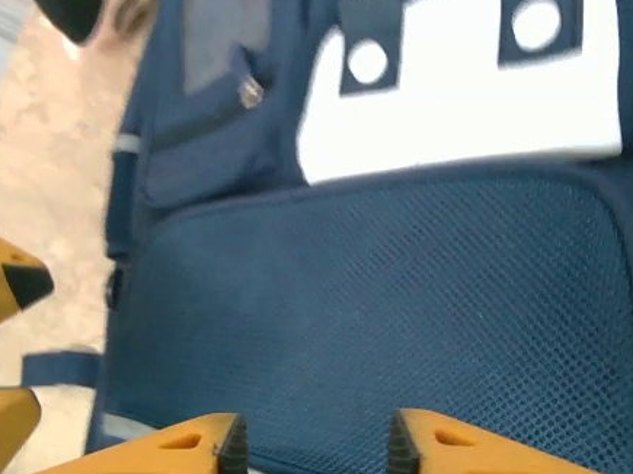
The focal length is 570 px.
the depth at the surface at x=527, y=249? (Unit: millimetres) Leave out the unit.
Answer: 146
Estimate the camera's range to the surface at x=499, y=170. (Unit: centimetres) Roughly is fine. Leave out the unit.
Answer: 16
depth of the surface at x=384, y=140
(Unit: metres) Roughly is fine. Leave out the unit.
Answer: 0.19
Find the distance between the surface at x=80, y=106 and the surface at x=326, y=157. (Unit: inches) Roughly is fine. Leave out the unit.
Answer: 14
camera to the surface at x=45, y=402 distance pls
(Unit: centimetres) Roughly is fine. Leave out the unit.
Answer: 42
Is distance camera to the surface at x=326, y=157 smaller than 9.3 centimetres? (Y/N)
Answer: N
